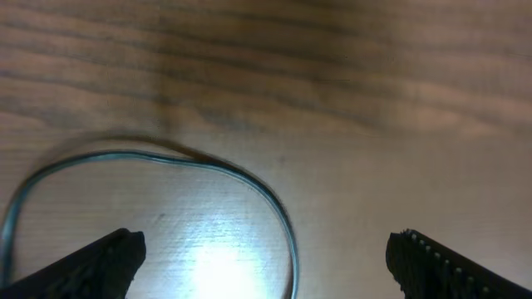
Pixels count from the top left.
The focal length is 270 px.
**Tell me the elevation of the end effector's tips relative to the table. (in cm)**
6.9 cm.

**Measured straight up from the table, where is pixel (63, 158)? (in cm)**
0.0 cm.

